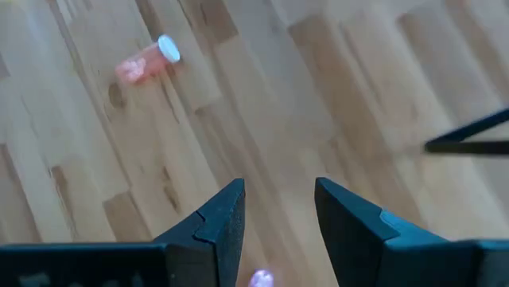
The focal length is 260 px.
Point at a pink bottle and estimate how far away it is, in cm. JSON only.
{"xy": [160, 55], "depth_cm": 25.7}
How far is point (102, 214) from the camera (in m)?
0.282
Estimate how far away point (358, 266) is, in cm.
7.1
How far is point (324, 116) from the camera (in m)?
0.248
